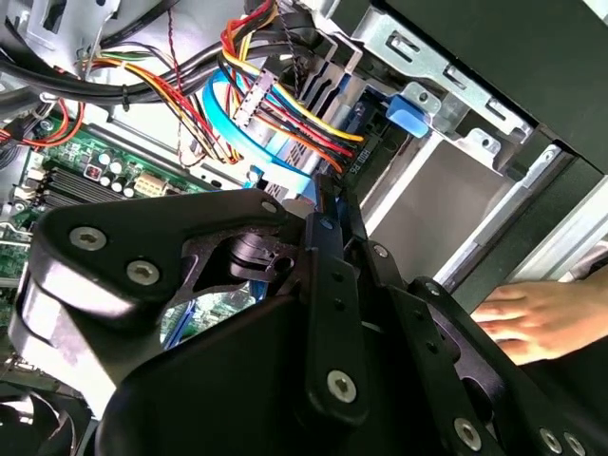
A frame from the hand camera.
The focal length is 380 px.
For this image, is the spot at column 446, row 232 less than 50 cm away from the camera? Yes.
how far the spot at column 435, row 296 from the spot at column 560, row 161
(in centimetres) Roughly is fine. 9 cm.
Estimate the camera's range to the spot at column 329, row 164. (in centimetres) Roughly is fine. 16 cm.
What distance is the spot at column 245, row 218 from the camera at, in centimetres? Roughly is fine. 10 cm.
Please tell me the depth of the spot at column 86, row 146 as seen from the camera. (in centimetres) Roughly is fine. 28 cm.
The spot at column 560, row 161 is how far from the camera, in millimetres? 154 mm.
